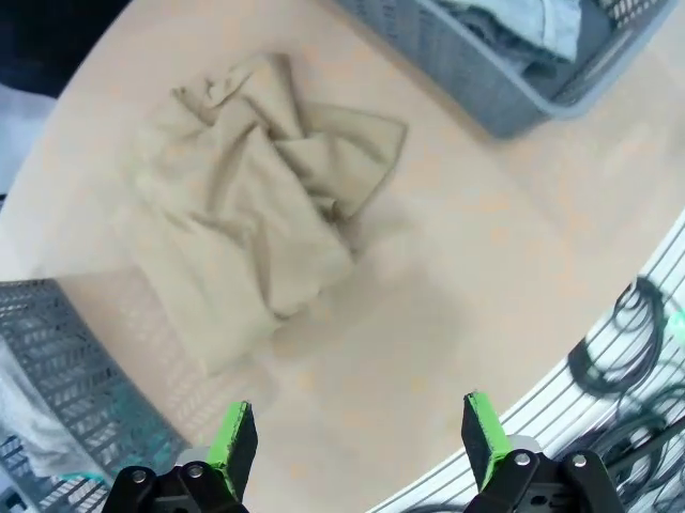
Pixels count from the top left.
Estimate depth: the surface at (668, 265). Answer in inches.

16.1in.

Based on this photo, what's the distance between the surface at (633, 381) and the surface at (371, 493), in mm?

402mm.

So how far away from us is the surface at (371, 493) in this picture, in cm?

35.5cm.

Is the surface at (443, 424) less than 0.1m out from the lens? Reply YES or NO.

NO.

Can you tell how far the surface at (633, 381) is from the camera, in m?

0.428m.

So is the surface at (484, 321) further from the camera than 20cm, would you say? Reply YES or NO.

YES.

